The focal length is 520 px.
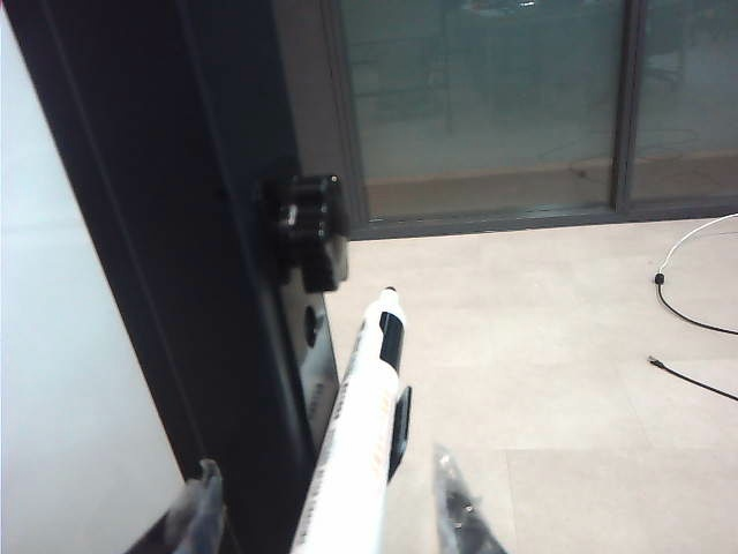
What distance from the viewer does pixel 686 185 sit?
6.734 feet

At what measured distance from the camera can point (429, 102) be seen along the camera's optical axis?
200.3cm

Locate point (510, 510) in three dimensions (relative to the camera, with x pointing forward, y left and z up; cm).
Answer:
(103.7, -26.5, -46.3)

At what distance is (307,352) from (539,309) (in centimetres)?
163.9

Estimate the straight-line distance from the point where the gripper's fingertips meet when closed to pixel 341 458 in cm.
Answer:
1.2

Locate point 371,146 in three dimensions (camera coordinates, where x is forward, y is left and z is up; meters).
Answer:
(2.108, 0.015, 0.520)

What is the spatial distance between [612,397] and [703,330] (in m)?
0.415

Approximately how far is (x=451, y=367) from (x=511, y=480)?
1.306 feet

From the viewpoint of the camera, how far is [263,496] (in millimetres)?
111

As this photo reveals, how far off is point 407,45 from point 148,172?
2.020m

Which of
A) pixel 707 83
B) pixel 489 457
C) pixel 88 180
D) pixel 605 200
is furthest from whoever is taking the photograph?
pixel 605 200

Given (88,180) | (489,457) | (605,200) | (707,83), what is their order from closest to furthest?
(88,180) < (489,457) < (707,83) < (605,200)

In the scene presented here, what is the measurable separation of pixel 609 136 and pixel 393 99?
830 millimetres

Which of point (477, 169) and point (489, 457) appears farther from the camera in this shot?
point (477, 169)

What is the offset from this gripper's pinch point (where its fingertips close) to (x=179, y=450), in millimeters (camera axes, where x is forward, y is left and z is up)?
(19, 34, -1)

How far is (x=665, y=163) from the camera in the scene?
6.640ft

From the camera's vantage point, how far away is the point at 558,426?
3.999ft

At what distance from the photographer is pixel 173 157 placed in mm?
77

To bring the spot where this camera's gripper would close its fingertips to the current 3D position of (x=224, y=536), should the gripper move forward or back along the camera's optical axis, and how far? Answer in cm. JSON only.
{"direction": "forward", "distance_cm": 2.3}

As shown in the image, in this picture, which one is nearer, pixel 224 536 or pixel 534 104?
pixel 224 536

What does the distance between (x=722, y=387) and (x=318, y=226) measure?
1.475m

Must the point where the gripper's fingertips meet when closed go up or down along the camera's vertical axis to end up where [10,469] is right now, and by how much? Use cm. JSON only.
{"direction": "down", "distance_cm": 14.7}

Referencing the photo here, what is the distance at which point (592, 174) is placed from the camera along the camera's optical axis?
2076mm

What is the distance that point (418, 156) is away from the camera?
210.7 centimetres

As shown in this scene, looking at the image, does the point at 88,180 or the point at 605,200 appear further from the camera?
the point at 605,200

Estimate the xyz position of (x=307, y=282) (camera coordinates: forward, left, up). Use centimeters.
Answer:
(9.9, 1.3, -0.1)

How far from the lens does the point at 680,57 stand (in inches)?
72.74
